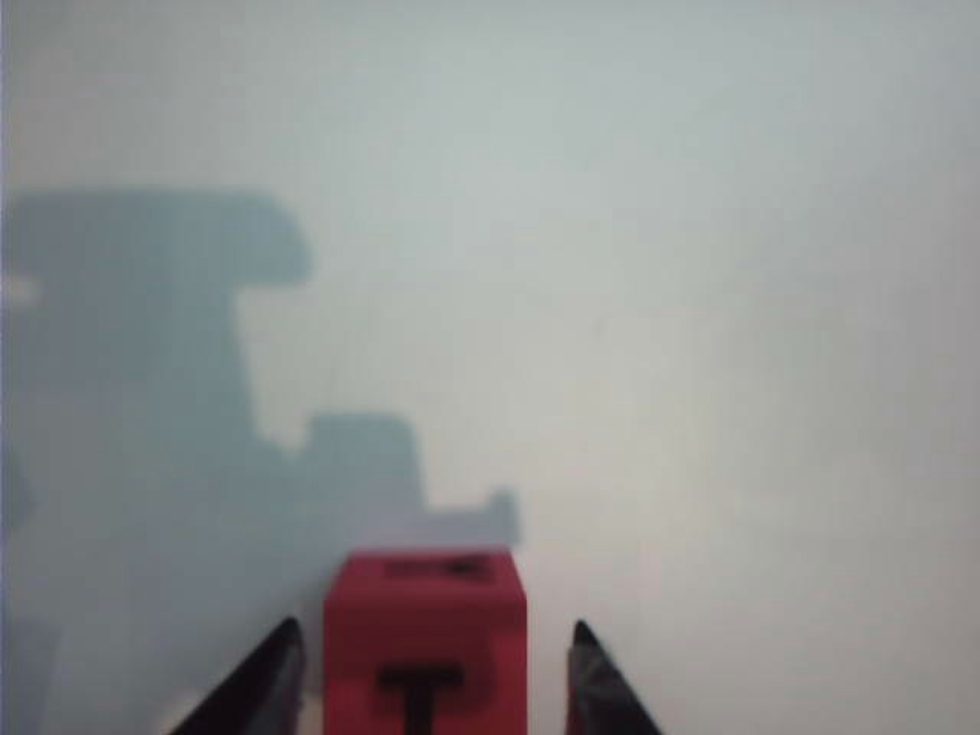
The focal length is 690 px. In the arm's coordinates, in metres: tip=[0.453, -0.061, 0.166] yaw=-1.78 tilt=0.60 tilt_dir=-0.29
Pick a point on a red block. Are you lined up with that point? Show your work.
Red block: pixel (423, 627)
Going straight down, the gripper lands at: (450, 524)
Offset right in the picture ≈ -0.004 m
Offset up in the picture ≈ -0.018 m
Picture right, in the arm's axes = (cos(yaw), sin(yaw)) = (cos(-1.78), sin(-1.78)) = (-0.208, -0.978)
Picture up, in the arm's axes = (-sin(yaw), cos(yaw)) = (0.978, -0.208)
Move = offset right × picture right + offset up × picture up = -0.004 × (-0.208, -0.978) + (-0.018) × (0.978, -0.208) = (-0.017, 0.008) m
Goal = tip + move = (0.453, -0.061) + (-0.017, 0.008) = (0.436, -0.053) m
Distance to move = √((-0.017)² + 0.008²) = 0.019 m
Lined up (within 0.02 m)? 0.019 < 0.02, so yes
